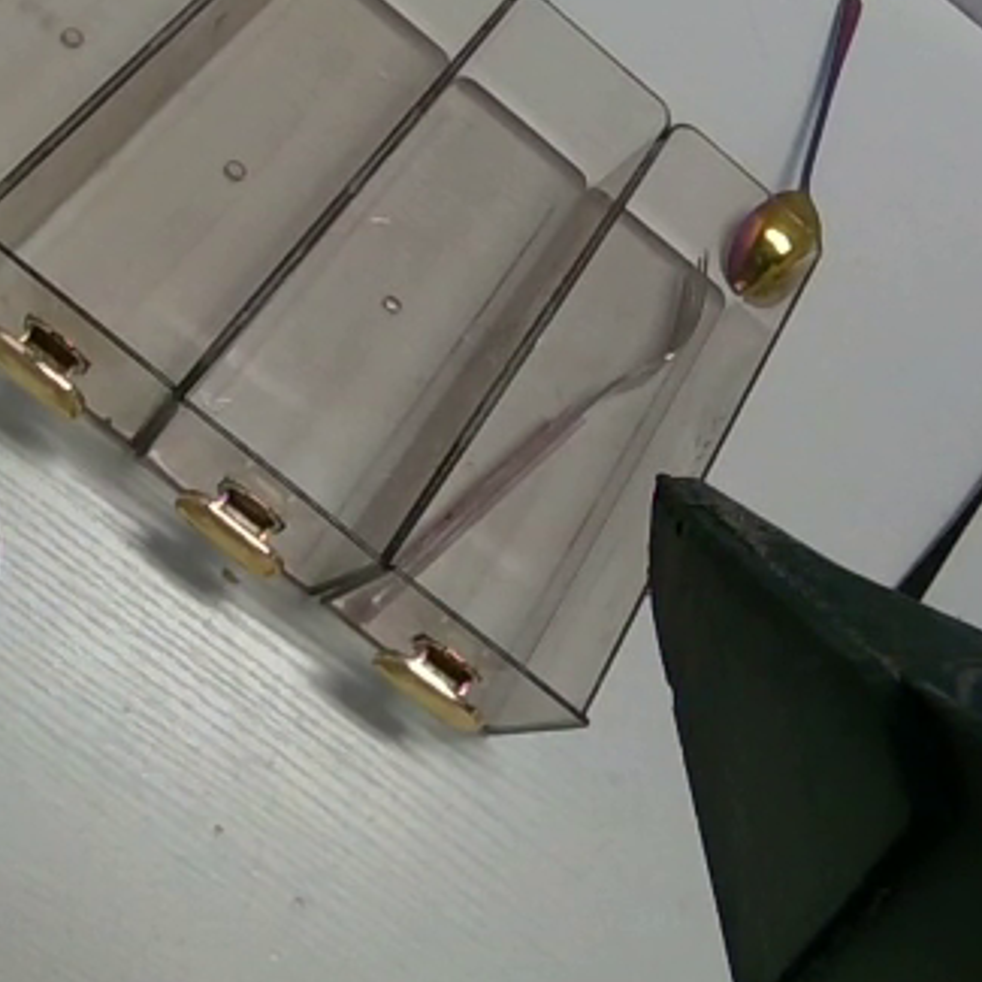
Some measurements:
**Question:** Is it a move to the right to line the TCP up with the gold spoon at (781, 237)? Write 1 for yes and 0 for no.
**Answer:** 1

